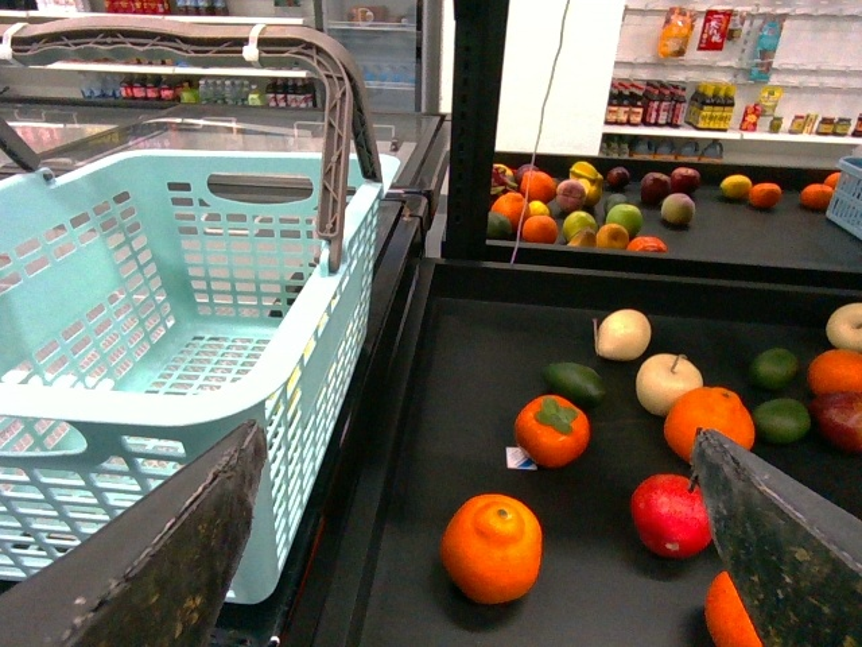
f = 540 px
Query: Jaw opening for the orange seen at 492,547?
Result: 9.0 cm
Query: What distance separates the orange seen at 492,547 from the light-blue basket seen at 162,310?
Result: 39.8 cm
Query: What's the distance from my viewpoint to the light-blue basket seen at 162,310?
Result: 54.9 cm
